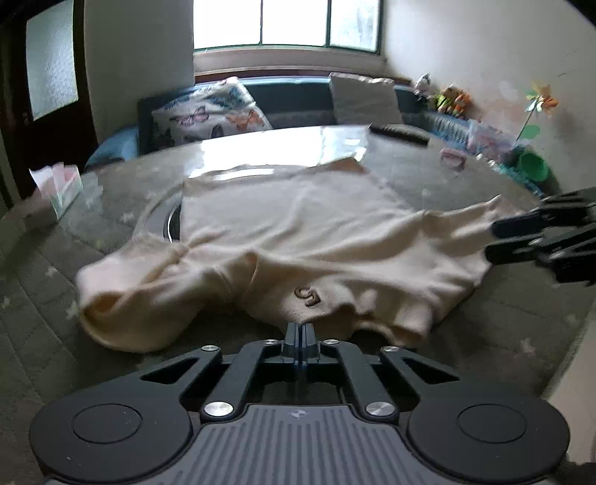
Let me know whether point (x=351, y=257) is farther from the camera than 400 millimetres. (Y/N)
N
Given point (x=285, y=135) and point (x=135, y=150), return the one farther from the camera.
point (x=135, y=150)
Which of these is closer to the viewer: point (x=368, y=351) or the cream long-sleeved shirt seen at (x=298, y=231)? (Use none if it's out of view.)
point (x=368, y=351)
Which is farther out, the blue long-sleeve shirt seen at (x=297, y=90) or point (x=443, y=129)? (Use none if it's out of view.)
none
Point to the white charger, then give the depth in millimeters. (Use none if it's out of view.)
none
